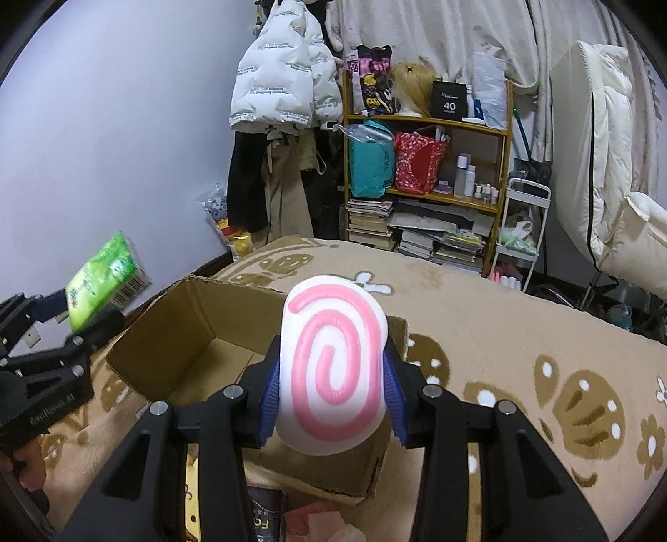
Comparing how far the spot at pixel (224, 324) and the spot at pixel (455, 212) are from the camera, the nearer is the spot at pixel (224, 324).
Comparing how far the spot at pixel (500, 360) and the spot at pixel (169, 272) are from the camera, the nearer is the spot at pixel (500, 360).
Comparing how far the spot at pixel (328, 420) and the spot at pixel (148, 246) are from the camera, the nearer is the spot at pixel (328, 420).
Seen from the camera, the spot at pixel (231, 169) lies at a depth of 100.6cm.
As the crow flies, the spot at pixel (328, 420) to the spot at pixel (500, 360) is 30.9cm.
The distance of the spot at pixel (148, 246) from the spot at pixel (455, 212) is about 138.6cm.
